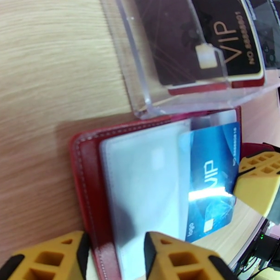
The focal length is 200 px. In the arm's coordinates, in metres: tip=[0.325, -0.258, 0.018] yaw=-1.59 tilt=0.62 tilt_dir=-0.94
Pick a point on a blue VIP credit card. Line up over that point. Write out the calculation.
Blue VIP credit card: at (209, 175)
Spot straight below the gripper: (118, 237)
Gap right in the image ≈ 0.063 m
Gap up in the image ≈ 0.025 m
Image right, in the arm's axes = (cos(yaw), sin(yaw)) = (cos(-1.59), sin(-1.59)) = (-0.019, -1.000)
Image up, in the arm's axes = (-sin(yaw), cos(yaw)) = (1.000, -0.019)
Move = gap right × image right + gap up × image up = 0.063 × (-0.019, -1.000) + 0.025 × (1.000, -0.019) = (0.024, -0.063) m
Target = tip + move = (0.325, -0.258) + (0.024, -0.063) = (0.349, -0.321) m
Length of the move = √(0.024² + (-0.063)²) = 0.067 m
Lined up already (within 0.02 m)? 0.067 ≥ 0.02, so no
